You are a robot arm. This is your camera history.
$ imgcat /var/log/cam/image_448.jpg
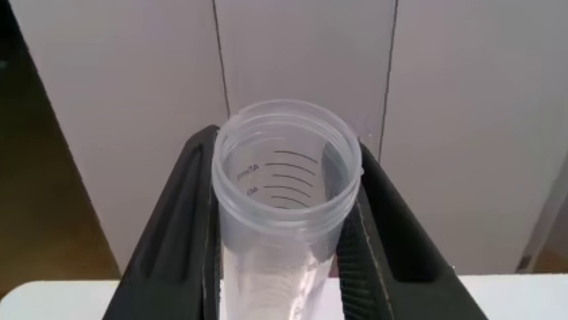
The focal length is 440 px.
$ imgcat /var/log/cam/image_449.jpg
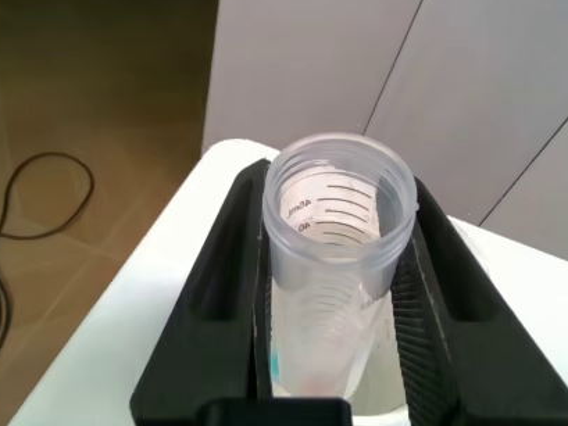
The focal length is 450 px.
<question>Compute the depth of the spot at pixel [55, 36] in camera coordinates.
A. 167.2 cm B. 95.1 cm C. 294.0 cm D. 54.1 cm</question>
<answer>A. 167.2 cm</answer>
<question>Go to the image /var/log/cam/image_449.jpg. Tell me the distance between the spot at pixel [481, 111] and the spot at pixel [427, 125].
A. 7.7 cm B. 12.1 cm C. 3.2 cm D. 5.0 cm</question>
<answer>B. 12.1 cm</answer>
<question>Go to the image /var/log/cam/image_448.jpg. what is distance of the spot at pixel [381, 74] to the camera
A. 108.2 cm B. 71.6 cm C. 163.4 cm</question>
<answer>A. 108.2 cm</answer>
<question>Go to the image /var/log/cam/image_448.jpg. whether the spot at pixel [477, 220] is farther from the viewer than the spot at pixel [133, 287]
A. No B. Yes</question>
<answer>B. Yes</answer>
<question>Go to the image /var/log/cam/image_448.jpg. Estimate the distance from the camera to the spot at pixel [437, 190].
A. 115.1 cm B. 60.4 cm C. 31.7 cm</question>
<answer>A. 115.1 cm</answer>
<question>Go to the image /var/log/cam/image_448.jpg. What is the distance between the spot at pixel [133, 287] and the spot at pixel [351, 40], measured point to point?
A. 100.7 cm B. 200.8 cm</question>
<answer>A. 100.7 cm</answer>
